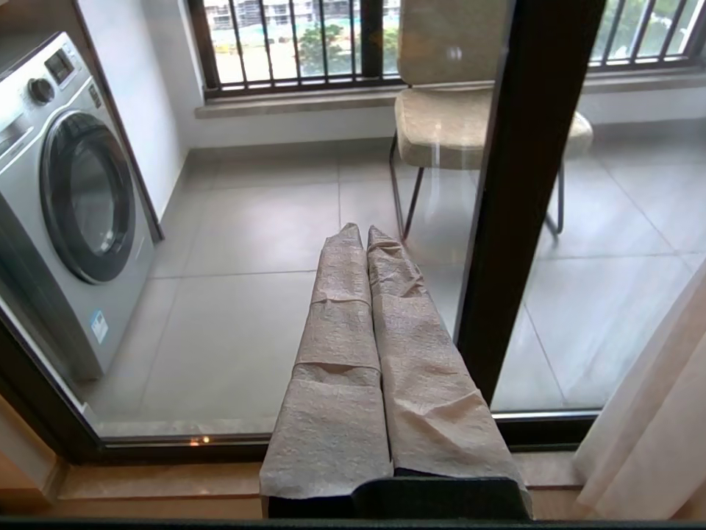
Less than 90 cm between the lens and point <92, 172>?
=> No.
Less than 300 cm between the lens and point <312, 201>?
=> Yes.
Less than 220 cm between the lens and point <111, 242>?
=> Yes.
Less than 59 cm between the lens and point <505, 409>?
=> No.
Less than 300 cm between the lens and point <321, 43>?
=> Yes.
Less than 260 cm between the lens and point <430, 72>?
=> Yes.
